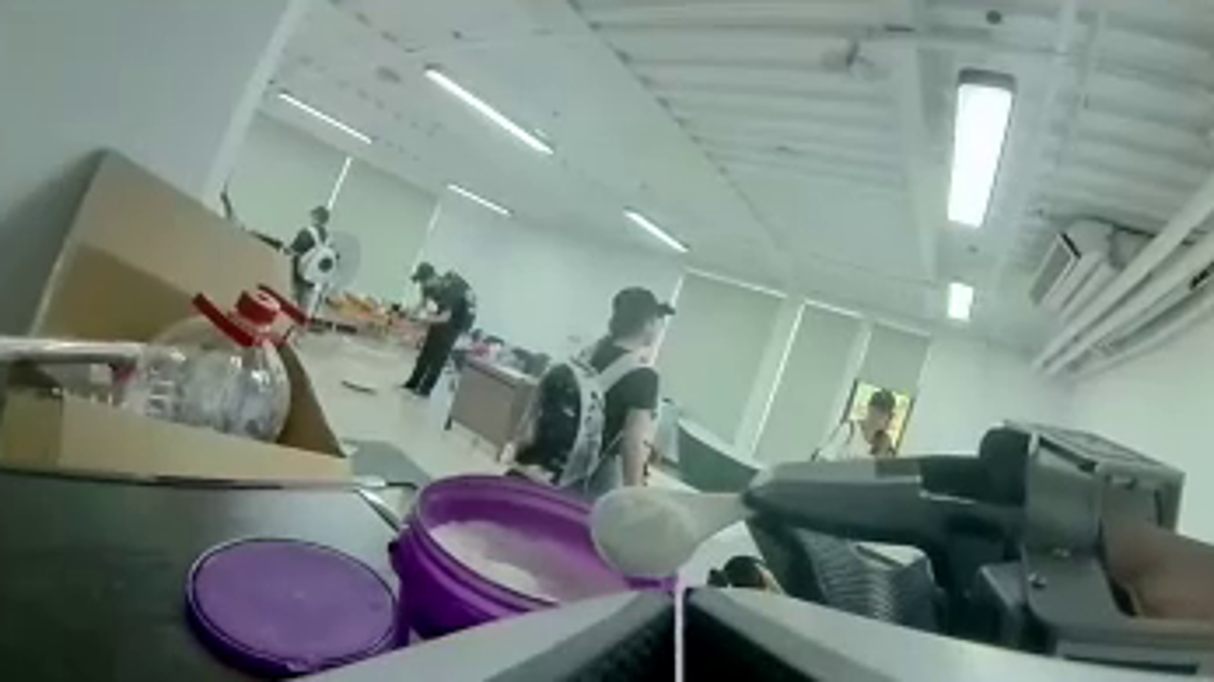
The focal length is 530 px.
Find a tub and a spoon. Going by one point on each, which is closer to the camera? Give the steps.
Tub: pixel (495, 550), depth ~ 32.8 cm
Spoon: pixel (652, 529), depth ~ 20.5 cm
Compare the depths: 20.5 < 32.8
Closer to the camera: spoon
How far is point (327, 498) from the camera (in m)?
0.524
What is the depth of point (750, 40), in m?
2.255
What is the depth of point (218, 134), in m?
0.997
